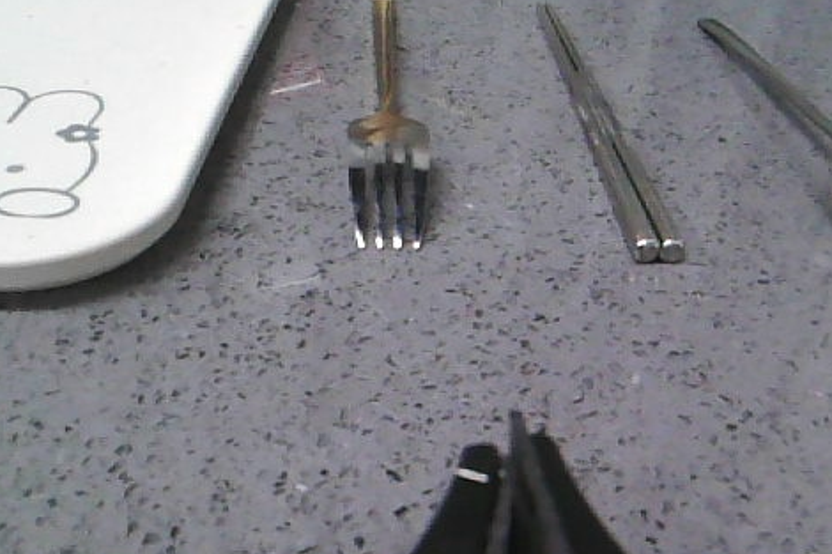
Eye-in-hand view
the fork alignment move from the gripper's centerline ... Left: 34 mm, then up: 20 mm
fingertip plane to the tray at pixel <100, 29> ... 228 mm
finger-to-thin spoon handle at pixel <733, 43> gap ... 296 mm
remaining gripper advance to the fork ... 141 mm
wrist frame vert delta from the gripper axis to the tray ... Up: 41 mm
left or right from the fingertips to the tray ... Left
